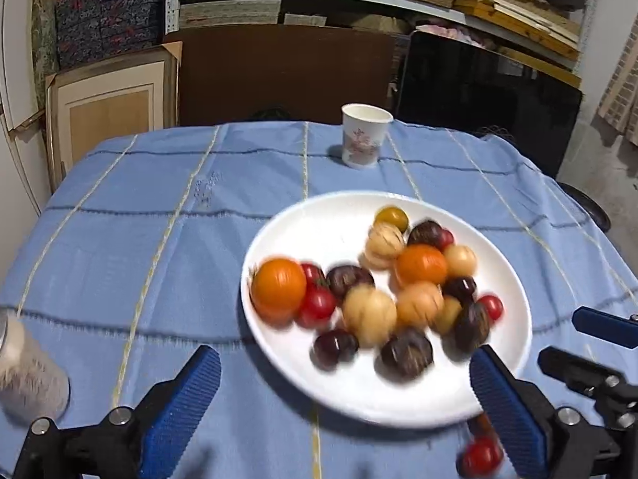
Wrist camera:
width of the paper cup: 5.9 centimetres.
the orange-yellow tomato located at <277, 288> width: 3.8 centimetres.
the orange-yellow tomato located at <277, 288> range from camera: 21.9 centimetres.
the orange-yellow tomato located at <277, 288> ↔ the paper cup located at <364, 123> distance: 28.6 centimetres.
